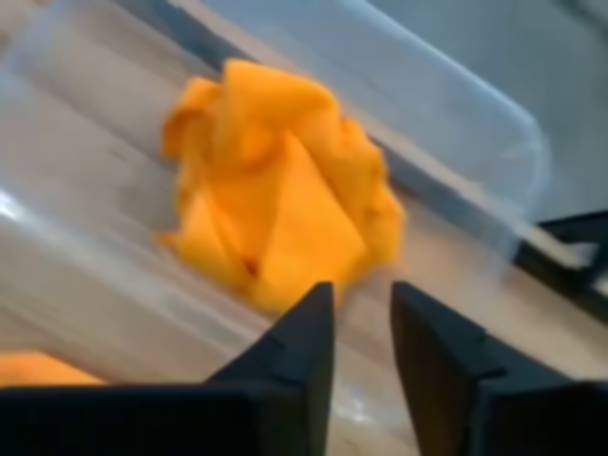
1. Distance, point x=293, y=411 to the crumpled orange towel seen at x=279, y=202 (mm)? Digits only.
206
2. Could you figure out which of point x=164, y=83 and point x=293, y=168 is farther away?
point x=164, y=83
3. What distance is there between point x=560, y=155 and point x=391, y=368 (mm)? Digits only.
1371
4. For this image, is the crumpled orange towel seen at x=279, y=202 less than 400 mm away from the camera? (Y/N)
Y
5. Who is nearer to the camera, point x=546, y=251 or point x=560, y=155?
point x=546, y=251
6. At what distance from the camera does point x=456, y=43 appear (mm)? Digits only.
1385
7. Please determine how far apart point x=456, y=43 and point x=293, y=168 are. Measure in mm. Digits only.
1384
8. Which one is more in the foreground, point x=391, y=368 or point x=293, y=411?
point x=293, y=411
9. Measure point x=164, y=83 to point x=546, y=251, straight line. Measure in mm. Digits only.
368
